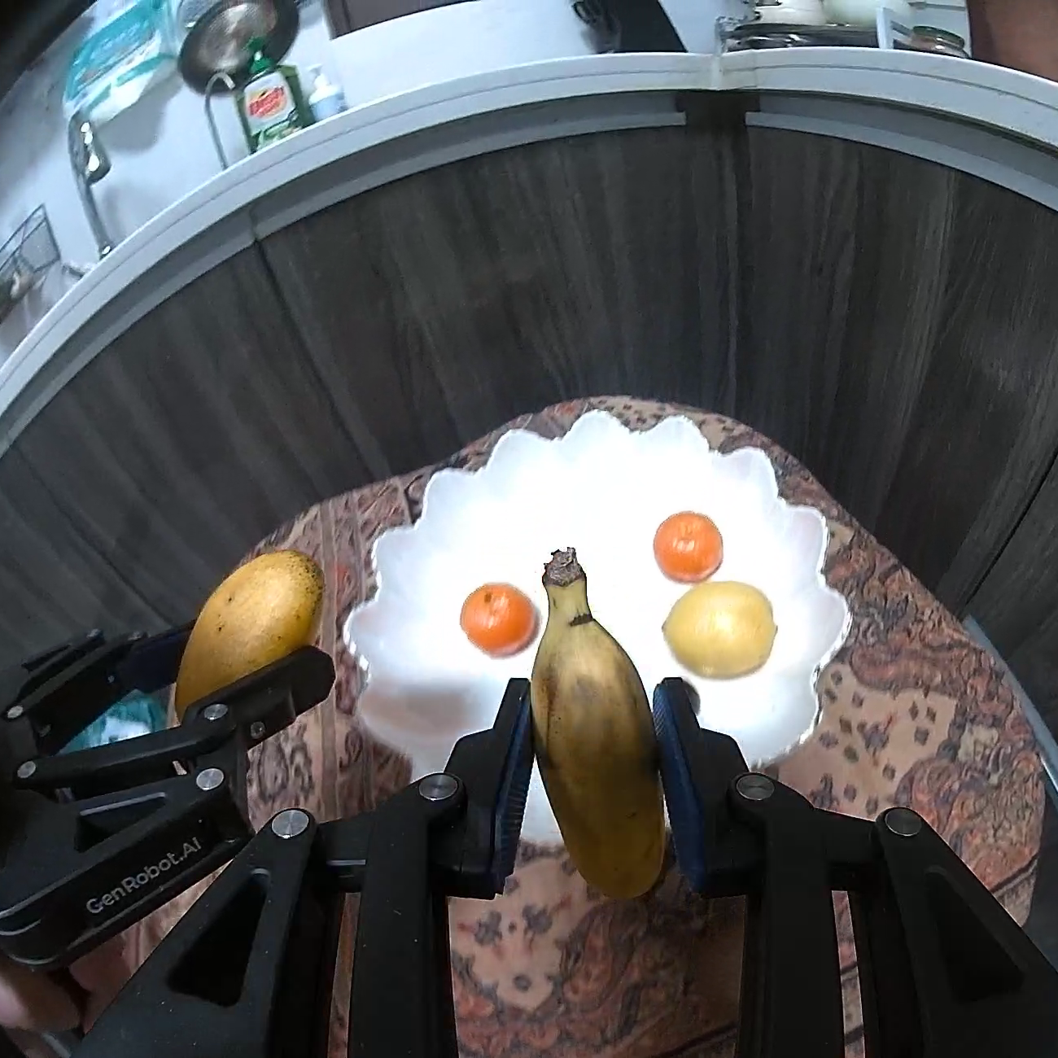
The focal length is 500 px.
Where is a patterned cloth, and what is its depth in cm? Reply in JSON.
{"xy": [913, 733], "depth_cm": 24.3}
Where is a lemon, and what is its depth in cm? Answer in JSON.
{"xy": [719, 627], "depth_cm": 25.6}
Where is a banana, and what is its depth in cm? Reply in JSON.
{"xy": [594, 733], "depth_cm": 9.9}
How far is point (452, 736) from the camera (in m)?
0.27
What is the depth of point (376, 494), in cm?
44.9
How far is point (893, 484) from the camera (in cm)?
37.1
